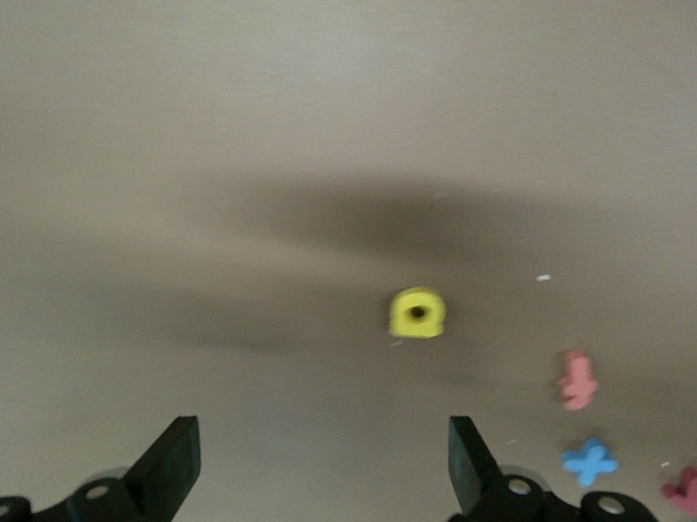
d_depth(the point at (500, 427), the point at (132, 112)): 2.0 inches.
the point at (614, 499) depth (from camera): 3.8 inches.
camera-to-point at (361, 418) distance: 9.7 inches.
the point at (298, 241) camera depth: 8.4 inches.
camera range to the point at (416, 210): 8.1 inches.
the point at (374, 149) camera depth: 7.8 inches.
